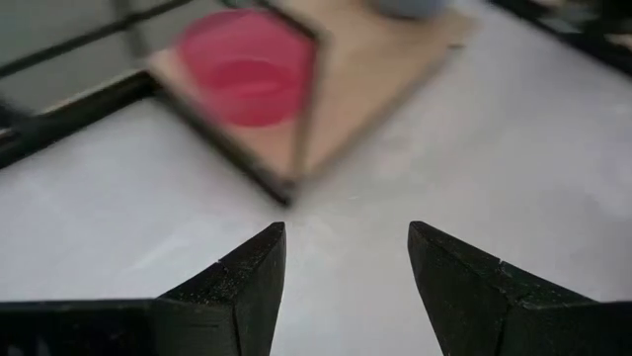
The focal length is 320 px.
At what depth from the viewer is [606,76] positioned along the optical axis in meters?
0.534

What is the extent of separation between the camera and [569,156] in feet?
1.341

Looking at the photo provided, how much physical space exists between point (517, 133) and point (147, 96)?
1.483ft

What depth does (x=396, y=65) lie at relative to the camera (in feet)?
1.216

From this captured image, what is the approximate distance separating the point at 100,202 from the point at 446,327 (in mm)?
293

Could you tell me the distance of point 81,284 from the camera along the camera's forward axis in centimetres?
23.7

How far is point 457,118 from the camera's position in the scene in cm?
41.2

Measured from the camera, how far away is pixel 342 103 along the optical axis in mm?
320

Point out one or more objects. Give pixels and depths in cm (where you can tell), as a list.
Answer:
- grey-blue bowl (407, 7)
- magenta bowl (247, 68): 31.9 cm

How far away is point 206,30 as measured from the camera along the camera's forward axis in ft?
0.944

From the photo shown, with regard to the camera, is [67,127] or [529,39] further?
[529,39]

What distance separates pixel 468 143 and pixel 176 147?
332 mm

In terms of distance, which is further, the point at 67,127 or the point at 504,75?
the point at 504,75

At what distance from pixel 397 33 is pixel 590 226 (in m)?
0.318

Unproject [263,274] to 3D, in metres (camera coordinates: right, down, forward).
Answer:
(-0.013, 0.022, 0.077)

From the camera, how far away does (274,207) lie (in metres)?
0.297

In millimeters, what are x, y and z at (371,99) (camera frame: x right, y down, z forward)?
(55, -85, 332)

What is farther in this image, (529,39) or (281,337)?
(529,39)
